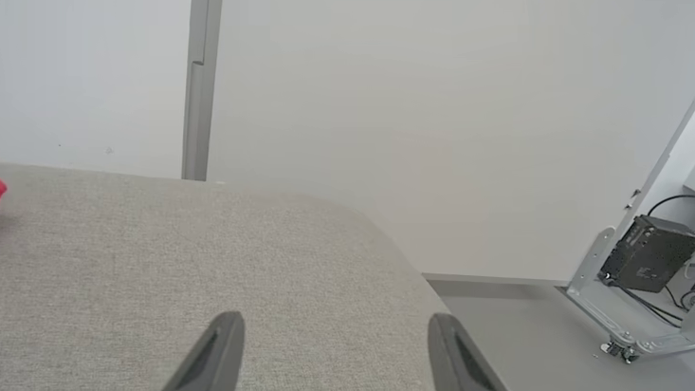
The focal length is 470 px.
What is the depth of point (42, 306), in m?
0.28
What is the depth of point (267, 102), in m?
0.71
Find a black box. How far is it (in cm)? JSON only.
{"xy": [657, 244], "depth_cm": 123.8}
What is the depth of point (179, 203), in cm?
43.4
